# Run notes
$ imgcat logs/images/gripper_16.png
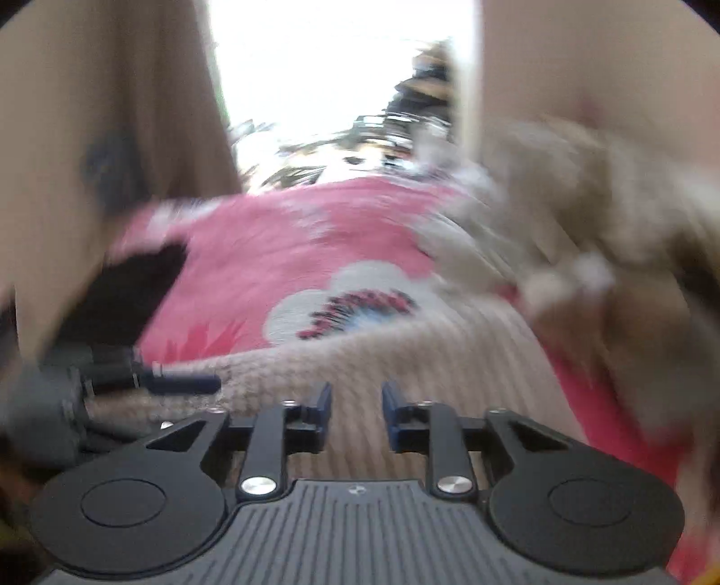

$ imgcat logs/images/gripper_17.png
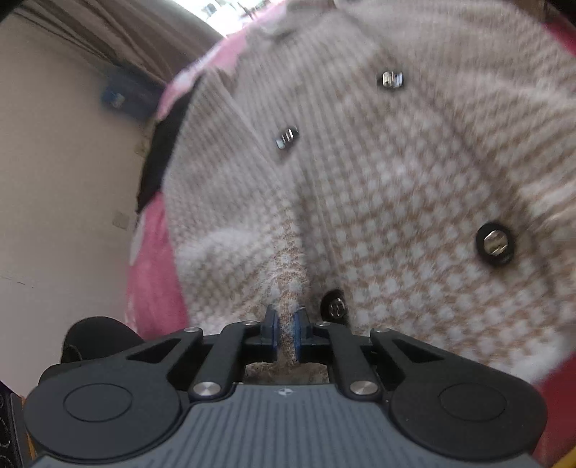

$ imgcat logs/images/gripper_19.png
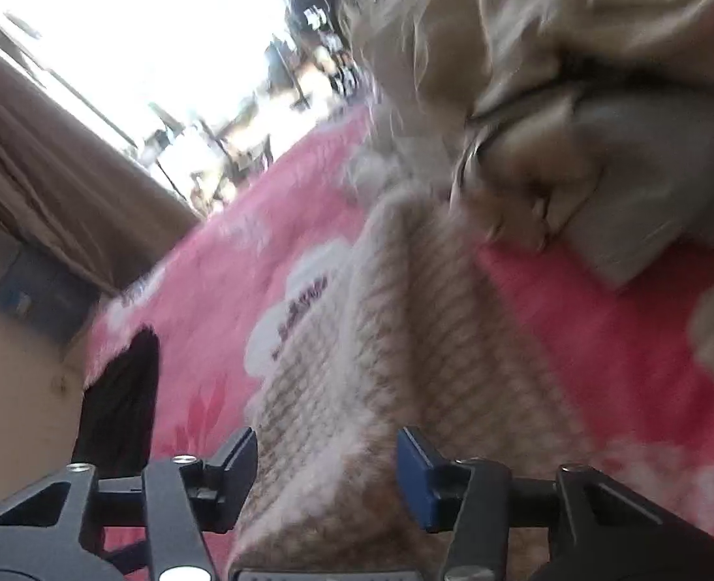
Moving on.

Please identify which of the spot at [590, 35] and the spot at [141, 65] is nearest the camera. The spot at [590, 35]
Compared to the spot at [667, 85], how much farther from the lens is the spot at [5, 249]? ~1.27 m
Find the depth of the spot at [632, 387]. ~0.28 m
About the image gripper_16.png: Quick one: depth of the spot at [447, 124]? ~1.67 m
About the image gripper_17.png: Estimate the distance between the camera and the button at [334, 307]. ~0.16 m
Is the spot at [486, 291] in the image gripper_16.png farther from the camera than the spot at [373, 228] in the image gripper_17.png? Yes
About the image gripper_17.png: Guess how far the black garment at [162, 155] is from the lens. ~0.46 m
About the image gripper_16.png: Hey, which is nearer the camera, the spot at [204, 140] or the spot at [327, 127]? The spot at [204, 140]
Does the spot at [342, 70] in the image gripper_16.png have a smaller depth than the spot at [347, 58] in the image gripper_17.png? No
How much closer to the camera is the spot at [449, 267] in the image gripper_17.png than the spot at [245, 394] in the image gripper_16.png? 0.10 m
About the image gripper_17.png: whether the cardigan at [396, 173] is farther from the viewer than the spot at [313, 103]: No
